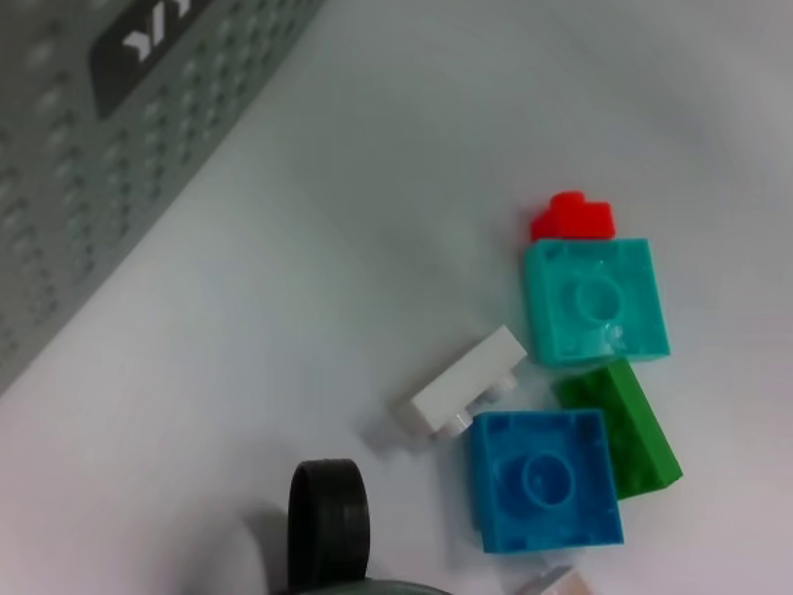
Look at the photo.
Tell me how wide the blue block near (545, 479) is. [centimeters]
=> It's about 3.4 cm across.
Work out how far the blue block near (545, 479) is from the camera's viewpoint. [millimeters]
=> Looks like 209 mm.
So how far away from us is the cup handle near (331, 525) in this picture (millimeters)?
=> 161 mm, roughly.
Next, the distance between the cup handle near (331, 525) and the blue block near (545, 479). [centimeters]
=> Close to 7.0 cm.
